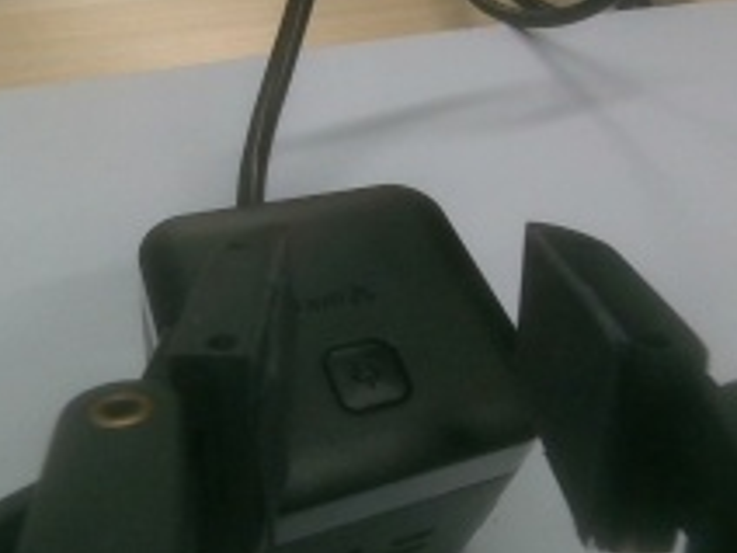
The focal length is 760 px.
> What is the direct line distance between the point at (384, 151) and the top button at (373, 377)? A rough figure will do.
about 0.14 meters
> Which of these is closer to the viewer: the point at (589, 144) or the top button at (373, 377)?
the top button at (373, 377)
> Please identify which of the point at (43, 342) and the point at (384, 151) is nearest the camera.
the point at (43, 342)
